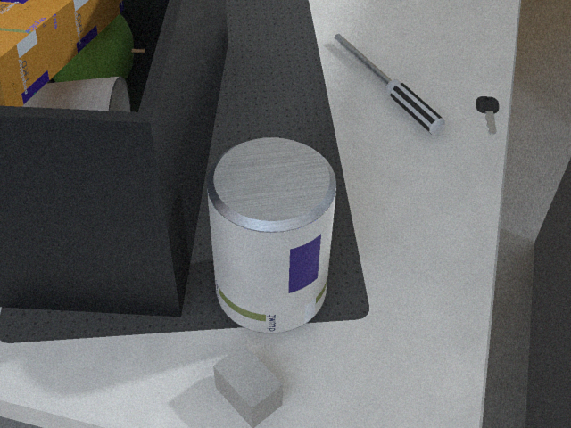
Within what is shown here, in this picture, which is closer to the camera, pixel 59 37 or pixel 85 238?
pixel 85 238

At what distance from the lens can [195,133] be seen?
514 millimetres

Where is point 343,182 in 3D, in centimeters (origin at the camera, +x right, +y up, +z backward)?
(4.5, 2.4, -57.3)

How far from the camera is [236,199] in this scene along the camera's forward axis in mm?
411

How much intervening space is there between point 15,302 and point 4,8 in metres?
0.189

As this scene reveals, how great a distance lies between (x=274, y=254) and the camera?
1.366ft

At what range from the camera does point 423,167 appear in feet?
1.924

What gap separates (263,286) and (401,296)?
0.113 meters

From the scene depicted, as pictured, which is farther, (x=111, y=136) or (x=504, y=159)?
(x=504, y=159)

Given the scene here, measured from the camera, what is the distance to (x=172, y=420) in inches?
17.41

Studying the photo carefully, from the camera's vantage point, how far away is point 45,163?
38.7 centimetres

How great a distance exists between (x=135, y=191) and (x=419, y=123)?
0.978ft

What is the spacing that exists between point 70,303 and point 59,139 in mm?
149

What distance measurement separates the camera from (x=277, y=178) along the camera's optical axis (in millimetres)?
422

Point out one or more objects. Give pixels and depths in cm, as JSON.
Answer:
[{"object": "screwdriver", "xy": [400, 93], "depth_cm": 62.4}, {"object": "block", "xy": [248, 385], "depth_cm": 42.9}]

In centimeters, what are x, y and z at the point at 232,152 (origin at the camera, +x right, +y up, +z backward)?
(-3.1, 3.6, -43.5)

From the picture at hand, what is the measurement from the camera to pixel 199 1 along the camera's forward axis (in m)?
0.500

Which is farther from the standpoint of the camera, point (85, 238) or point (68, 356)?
point (68, 356)
